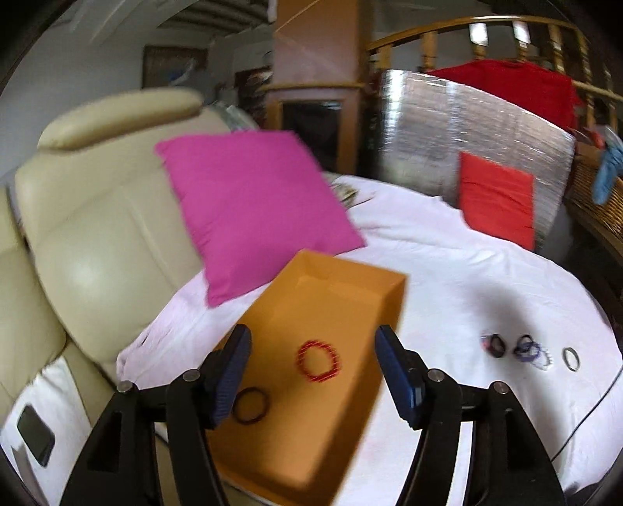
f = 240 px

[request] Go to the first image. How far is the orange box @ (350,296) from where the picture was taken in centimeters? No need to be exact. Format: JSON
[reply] {"answer_cm": 42}
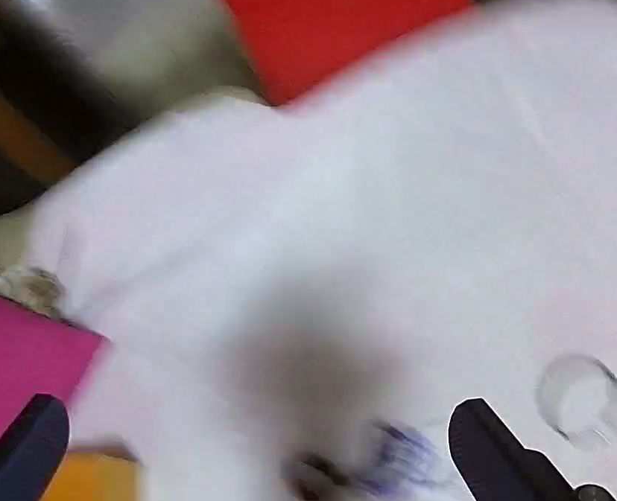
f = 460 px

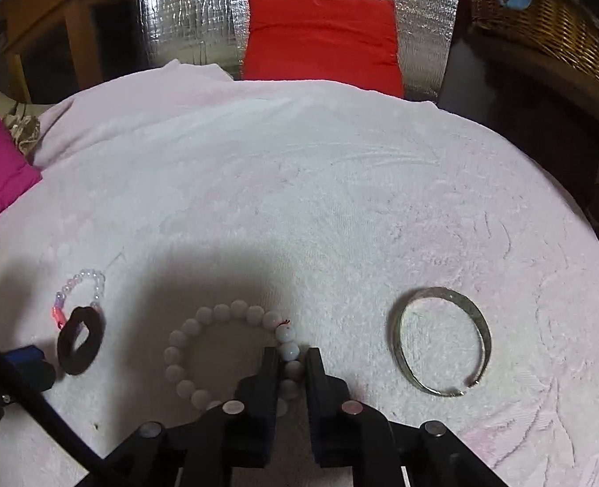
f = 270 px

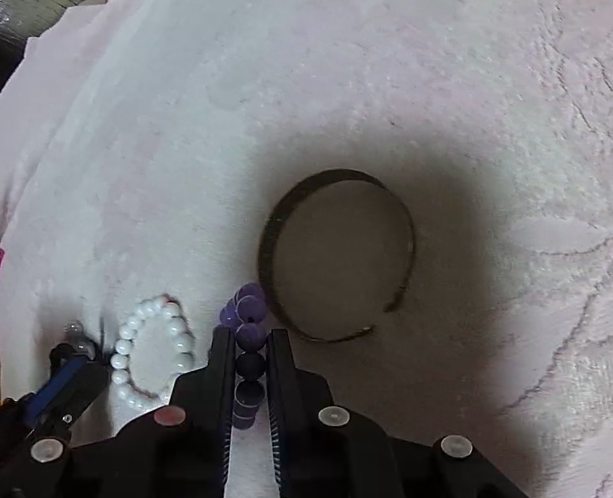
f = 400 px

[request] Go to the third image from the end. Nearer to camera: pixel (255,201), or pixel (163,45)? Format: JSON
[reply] {"answer": "pixel (255,201)"}
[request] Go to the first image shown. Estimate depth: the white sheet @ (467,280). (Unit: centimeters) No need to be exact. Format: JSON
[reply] {"answer_cm": 46}
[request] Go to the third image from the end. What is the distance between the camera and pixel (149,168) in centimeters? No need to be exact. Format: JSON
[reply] {"answer_cm": 66}
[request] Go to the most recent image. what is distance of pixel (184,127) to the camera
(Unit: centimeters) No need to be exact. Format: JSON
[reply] {"answer_cm": 23}
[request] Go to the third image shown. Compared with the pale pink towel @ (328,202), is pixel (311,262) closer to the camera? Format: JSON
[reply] {"answer": true}
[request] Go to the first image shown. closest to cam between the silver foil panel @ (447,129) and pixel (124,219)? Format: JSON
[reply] {"answer": "pixel (124,219)"}
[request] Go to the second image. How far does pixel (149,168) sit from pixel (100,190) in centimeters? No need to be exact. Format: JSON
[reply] {"answer_cm": 10}
